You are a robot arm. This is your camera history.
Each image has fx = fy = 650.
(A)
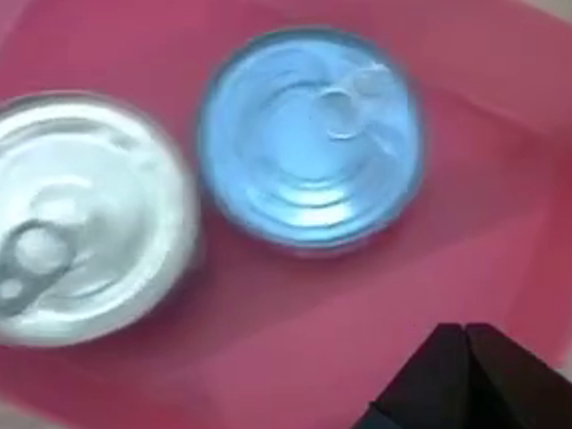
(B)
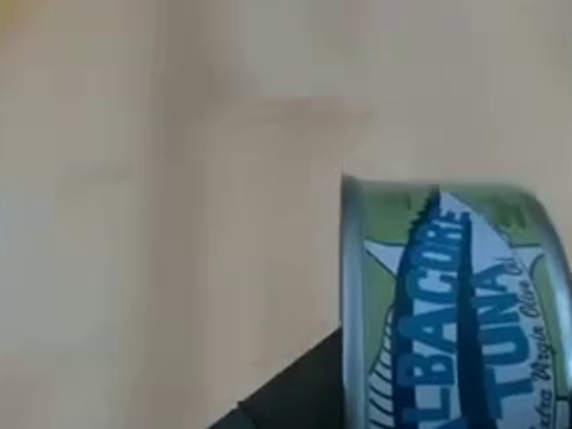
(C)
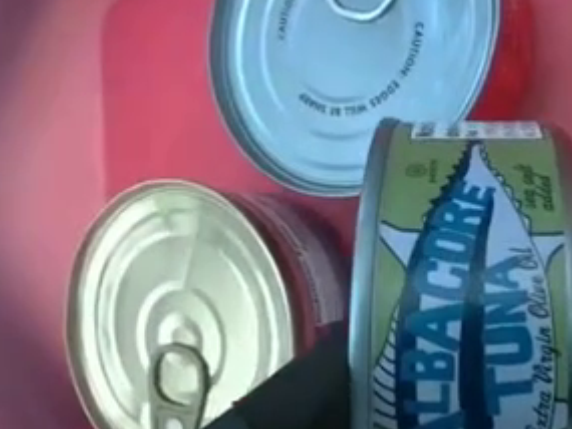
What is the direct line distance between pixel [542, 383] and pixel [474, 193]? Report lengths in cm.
~2.9 cm

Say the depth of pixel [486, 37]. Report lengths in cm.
~14.4 cm

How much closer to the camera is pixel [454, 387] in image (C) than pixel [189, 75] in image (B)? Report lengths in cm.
22.4 cm

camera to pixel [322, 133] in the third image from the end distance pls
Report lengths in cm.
~24.6 cm

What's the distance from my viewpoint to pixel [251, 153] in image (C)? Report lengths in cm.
~18.1 cm

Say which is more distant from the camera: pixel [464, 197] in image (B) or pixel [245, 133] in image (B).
pixel [245, 133] in image (B)

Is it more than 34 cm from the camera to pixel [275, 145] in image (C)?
no

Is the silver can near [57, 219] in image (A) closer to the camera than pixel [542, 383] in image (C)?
no

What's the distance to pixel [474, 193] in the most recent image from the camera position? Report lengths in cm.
~9.2 cm

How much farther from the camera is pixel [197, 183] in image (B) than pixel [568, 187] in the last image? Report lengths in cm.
19.1 cm

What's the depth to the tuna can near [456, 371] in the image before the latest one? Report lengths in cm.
~7.9 cm

